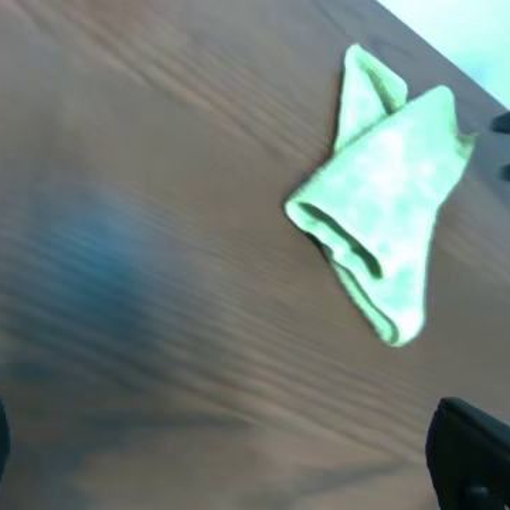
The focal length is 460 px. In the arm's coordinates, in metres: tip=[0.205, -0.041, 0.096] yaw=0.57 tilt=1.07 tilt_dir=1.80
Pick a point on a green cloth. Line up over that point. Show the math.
Green cloth: pixel (366, 206)
Spot straight below the gripper: (59, 462)
Gap right in the picture ≈ 0.162 m
Gap up in the picture ≈ 0.161 m
Picture right, in the arm's axes = (cos(yaw), sin(yaw)) = (cos(0.57), sin(0.57)) = (0.842, 0.540)
Picture up, in the arm's axes = (-sin(yaw), cos(yaw)) = (-0.540, 0.842)
Move = gap right × picture right + gap up × picture up = 0.162 × (0.842, 0.540) + 0.161 × (-0.540, 0.842) = (0.049, 0.223) m
New position = tip + move = (0.205, -0.041) + (0.049, 0.223) = (0.254, 0.182) m
Distance to move = √(0.049² + 0.223²) = 0.228 m
Already lined up (within 0.02 m)? 0.228 ≥ 0.02, so no
